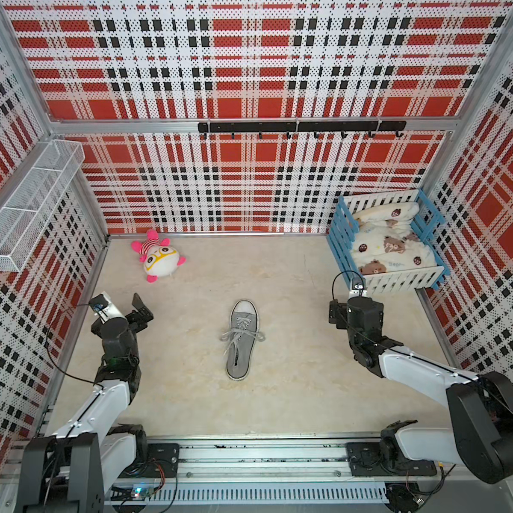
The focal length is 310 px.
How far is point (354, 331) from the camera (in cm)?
71.6
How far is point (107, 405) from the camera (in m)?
0.54
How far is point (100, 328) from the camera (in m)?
0.66
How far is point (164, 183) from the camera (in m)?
1.12
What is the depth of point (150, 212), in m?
1.24
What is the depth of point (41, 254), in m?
0.90
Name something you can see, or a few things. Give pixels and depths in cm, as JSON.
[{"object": "white printed cloth bundle", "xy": [384, 240], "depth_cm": 105.9}, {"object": "white wire mesh basket", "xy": [1, 248], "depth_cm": 69.0}, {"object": "white pink plush toy", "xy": [158, 258], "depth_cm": 106.4}]
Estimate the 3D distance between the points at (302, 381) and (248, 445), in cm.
21.9
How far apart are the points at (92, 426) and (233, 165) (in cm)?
85.0
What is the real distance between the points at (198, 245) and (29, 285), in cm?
57.0
